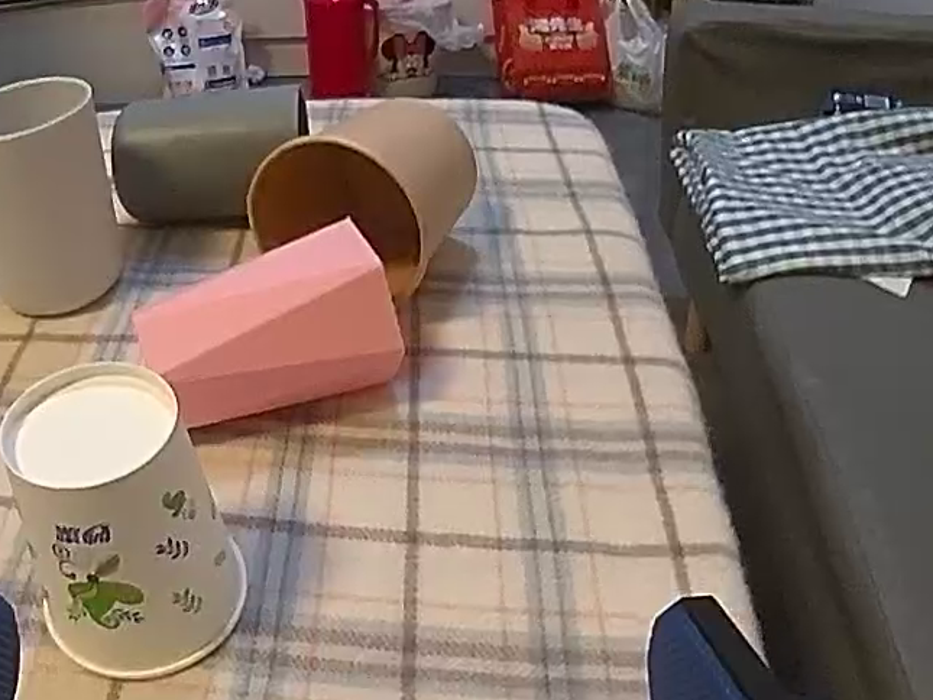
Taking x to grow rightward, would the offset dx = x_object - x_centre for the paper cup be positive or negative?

negative

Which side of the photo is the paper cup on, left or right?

left

